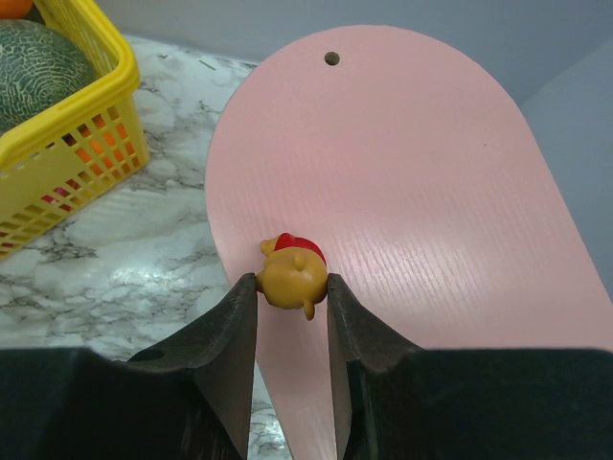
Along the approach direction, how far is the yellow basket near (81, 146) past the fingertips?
The yellow basket near (81, 146): 22.0 cm.
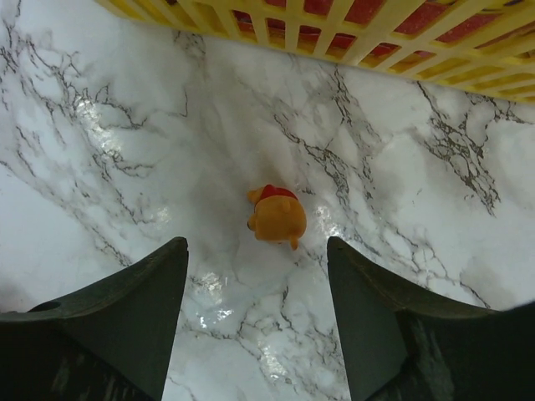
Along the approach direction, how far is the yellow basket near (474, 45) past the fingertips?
The yellow basket near (474, 45): 3.6 cm.
